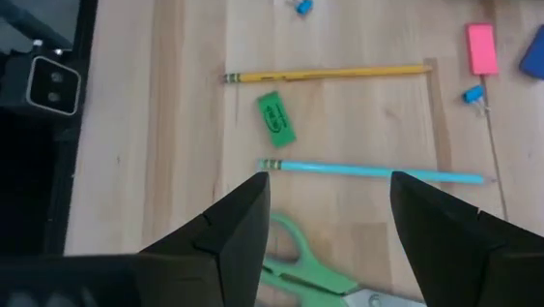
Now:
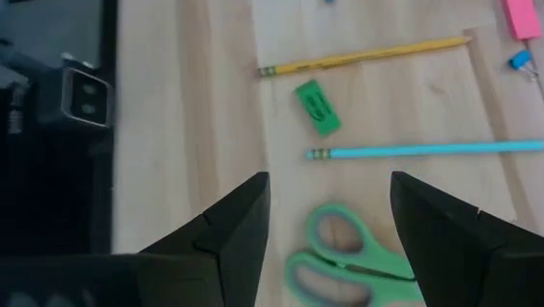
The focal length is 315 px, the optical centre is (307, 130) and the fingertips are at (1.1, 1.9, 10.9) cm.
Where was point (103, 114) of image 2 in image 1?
[71, 103]
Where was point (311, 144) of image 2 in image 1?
[265, 154]
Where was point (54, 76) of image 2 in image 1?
[23, 59]
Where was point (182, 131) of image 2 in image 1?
[145, 128]
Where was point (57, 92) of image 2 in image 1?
[24, 78]
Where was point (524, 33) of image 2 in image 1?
[480, 69]
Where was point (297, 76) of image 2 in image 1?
[260, 86]
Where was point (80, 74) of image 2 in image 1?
[49, 62]
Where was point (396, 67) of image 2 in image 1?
[357, 88]
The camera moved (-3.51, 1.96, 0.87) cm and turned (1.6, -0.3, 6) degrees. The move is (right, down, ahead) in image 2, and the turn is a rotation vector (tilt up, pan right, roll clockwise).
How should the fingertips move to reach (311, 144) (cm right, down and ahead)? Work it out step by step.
In image 1: (265, 154)
Lens distortion: small
Corrected for the turn = (265, 154) rotated by (-1.6, 0.3, -6) degrees = (270, 167)
Disparity in x = 270 - 311 = -41 px
Pixels from centre = 270 - 307 = -37 px
Depth = (focal length × move right - pixels from centre × move ahead) / disparity = (315 × (-3.51) - (-37) × 0.87) / (-41) = (-1105.65 - (-32.19)) / (-41) = -1073.46 / (-41) = 26.2 cm
Right of the camera = (x - centre x) × depth / focal length = (311 - 307) × 26.2 / 315 = 0.3 cm
Down from the camera = (y - centre y) × depth / focal length = (144 - 130) × 26.2 / 315 = 1.2 cm
From the fingertips = (right, down, depth) - fingertips = (0.3, 1.2, 26.2) - (1.1, 1.9, 10.9) = (-0.8, -0.7, 15.3) cm
Between the fingers? no
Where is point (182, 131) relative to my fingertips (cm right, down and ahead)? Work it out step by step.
In image 1: (145, 128)
Lens distortion: small
Corrected for the turn = (145, 128) rotated by (-1.6, 0.3, -6) degrees = (148, 154)
Disparity in x = 148 - 182 = -34 px
Pixels from centre = 148 - 307 = -159 px
Depth = (focal length × move right - pixels from centre × move ahead) / disparity = (315 × (-3.51) - (-159) × 0.87) / (-34) = (-1105.65 - (-138.33)) / (-34) = -967.32 / (-34) = 28.5 cm
Right of the camera = (x - centre x) × depth / focal length = (182 - 307) × 28.5 / 315 = -11.3 cm
Down from the camera = (y - centre y) × depth / focal length = (131 - 130) × 28.5 / 315 = 0.1 cm
From the fingertips = (right, down, depth) - fingertips = (-11.3, 0.1, 28.5) - (1.1, 1.9, 10.9) = (-12.4, -1.8, 17.6) cm
Between the fingers? no
